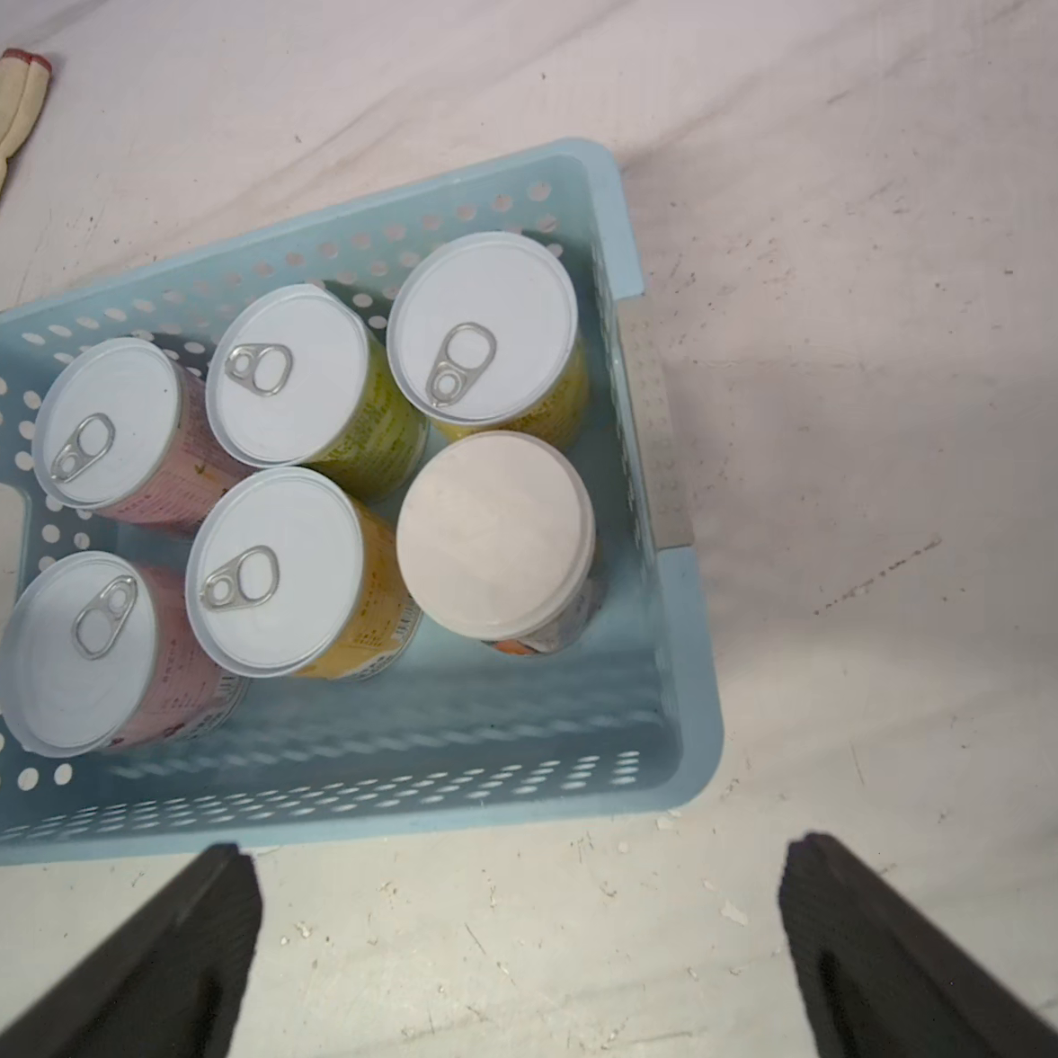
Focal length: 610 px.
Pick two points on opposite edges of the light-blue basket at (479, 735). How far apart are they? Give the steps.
True size ≈ 21.2 cm
Edge pixels: (250, 234), (304, 841)
Apparent size = √((304 − 250)² + (841 − 234)²) = 609 px
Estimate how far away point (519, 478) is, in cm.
20.1
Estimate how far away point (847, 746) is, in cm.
22.7
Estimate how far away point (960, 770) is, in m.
0.22
